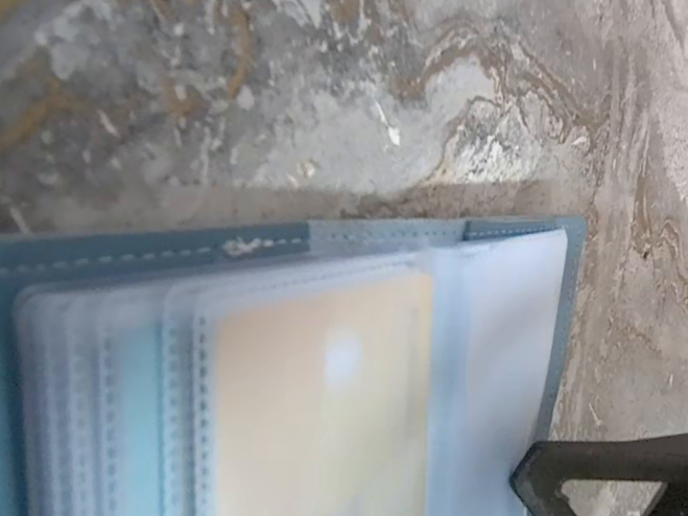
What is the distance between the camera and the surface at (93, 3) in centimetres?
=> about 10.4 centimetres
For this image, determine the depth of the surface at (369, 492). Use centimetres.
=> about 12.9 centimetres
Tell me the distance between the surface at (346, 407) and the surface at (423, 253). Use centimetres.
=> about 3.3 centimetres
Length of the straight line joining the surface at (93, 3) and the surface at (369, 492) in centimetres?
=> about 8.2 centimetres
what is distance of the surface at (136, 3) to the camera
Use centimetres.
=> about 10.9 centimetres
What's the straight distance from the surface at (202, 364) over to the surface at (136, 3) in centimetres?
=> about 4.7 centimetres
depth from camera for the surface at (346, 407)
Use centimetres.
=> about 12.2 centimetres
